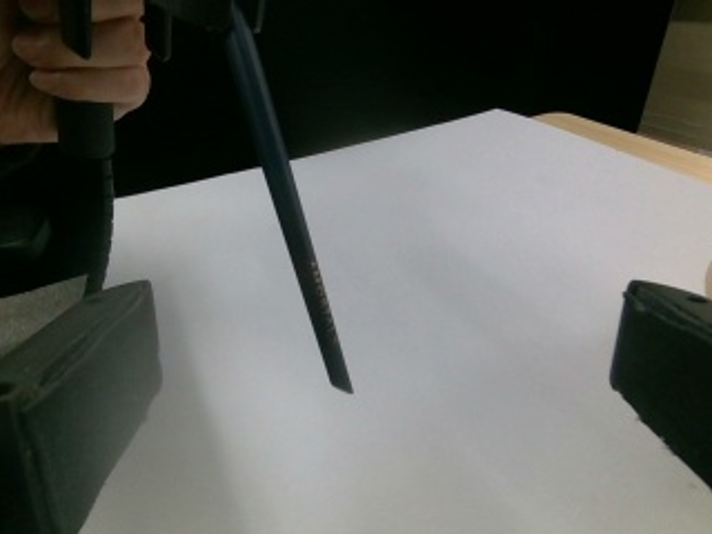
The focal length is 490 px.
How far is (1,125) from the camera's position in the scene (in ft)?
0.700

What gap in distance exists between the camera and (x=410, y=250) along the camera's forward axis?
37.7 cm

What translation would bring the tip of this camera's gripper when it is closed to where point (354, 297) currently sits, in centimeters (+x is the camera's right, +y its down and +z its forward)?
(-0.7, 1.5, 22.3)

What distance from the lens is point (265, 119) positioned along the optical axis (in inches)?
5.02

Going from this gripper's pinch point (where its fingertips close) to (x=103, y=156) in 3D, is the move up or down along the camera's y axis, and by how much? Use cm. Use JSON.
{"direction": "up", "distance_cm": 5.8}

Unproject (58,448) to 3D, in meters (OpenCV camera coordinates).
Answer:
(-0.037, 0.023, 0.060)

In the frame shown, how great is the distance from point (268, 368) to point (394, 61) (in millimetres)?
722

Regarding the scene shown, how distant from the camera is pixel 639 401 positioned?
8.5 cm

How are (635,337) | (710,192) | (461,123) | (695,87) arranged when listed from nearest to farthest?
(635,337), (710,192), (461,123), (695,87)

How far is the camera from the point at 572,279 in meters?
0.328

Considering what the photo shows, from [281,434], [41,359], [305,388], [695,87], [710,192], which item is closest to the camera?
[41,359]

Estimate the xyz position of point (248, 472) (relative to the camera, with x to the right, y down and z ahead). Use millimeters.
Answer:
(-52, 98, 229)

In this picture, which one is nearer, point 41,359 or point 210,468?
point 41,359

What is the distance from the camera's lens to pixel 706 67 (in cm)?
135.1

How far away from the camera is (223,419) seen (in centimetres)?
25.7

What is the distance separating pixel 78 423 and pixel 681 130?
1.781 metres

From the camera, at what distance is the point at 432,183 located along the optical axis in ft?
1.553

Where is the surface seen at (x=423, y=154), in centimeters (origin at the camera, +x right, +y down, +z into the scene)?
(7.5, -12.4, 53.6)

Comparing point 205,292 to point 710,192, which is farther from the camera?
point 710,192

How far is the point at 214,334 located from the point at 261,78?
0.222 metres

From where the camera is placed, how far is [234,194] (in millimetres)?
501

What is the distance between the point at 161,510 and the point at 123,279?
222 millimetres

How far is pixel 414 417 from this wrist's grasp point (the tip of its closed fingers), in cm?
15.3

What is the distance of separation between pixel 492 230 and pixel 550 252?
0.050 m

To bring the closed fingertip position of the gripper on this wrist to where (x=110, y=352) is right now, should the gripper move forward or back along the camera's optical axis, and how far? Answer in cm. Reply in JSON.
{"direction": "back", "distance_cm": 4.0}

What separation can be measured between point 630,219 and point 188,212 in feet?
1.301

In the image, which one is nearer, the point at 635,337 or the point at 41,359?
the point at 41,359
